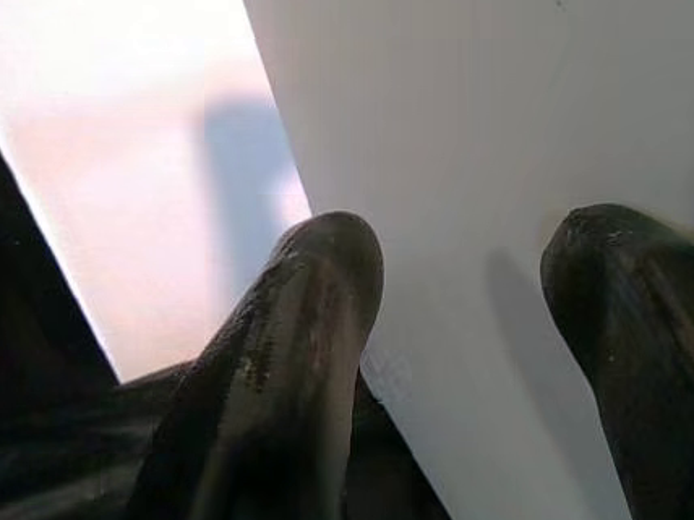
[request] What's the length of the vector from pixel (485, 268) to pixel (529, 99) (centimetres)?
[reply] 5.2cm
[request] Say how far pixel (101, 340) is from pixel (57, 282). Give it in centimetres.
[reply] 6.6cm
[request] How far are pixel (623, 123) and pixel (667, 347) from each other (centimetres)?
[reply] 3.8cm
